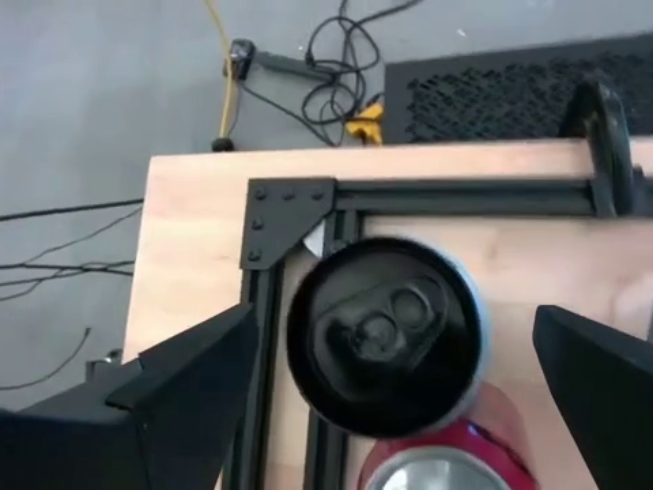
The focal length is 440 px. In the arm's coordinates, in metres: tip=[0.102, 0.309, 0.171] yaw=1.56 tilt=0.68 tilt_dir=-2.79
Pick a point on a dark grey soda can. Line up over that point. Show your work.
Dark grey soda can: at (391, 338)
Spot straight below the gripper: (404, 329)
Gap right in the image ≈ -0.003 m
Gap up in the image ≈ -0.002 m
Image right, in the arm's axes = (cos(yaw), sin(yaw)) = (cos(1.56), sin(1.56)) = (0.011, 1.000)
Image up, in the arm's axes = (-sin(yaw), cos(yaw)) = (-1.000, 0.011)
Move = gap right × image right + gap up × image up = -0.003 × (0.011, 1.000) + (-0.002) × (-1.000, 0.011) = (0.002, -0.003) m
New position = tip + move = (0.102, 0.309) + (0.002, -0.003) = (0.104, 0.306) m
Length of the move = √(0.002² + (-0.003)²) = 0.004 m
Lined up to begin with (within 0.02 m)? 0.004 < 0.02, so yes
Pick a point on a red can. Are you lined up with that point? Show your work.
Red can: at (441, 467)
Spot straight below the gripper: (404, 329)
Gap right in the image ≈ 0.004 m
Gap up in the image ≈ -0.041 m
Image right, in the arm's axes = (cos(yaw), sin(yaw)) = (cos(1.56), sin(1.56)) = (0.011, 1.000)
Image up, in the arm's axes = (-sin(yaw), cos(yaw)) = (-1.000, 0.011)
Move = gap right × image right + gap up × image up = 0.004 × (0.011, 1.000) + (-0.041) × (-1.000, 0.011) = (0.041, 0.004) m
New position = tip + move = (0.102, 0.309) + (0.041, 0.004) = (0.143, 0.313) m
Length of the move = √(0.041² + 0.004²) = 0.041 m
Lined up (within 0.02 m)? 0.041 ≥ 0.02, so no
